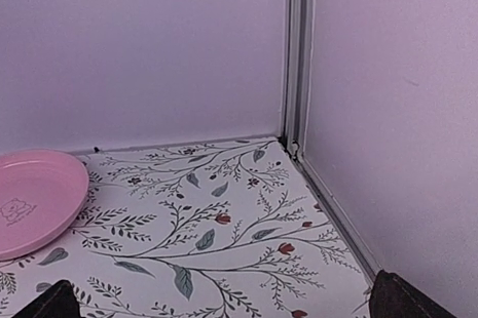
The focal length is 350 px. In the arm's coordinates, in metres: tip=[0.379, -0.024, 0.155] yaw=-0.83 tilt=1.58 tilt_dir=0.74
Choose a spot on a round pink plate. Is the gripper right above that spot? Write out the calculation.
Round pink plate: at (11, 204)
Where the gripper would land: below the picture
Gap right in the picture ≈ -0.252 m
Gap up in the picture ≈ 0.220 m
Picture right, in the arm's axes = (cos(yaw), sin(yaw)) = (cos(-0.83), sin(-0.83)) = (0.675, -0.738)
Picture up, in the arm's axes = (-sin(yaw), cos(yaw)) = (0.738, 0.675)
Move = gap right · picture right + gap up · picture up = -0.252 · (0.675, -0.738) + 0.220 · (0.738, 0.675) = (-0.008, 0.334) m
Goal = tip + move = (0.379, -0.024) + (-0.008, 0.334) = (0.371, 0.310) m
Distance to move = √((-0.008)² + 0.334²) = 0.334 m
Lined up (within 0.02 m)? 0.334 ≥ 0.02, so no
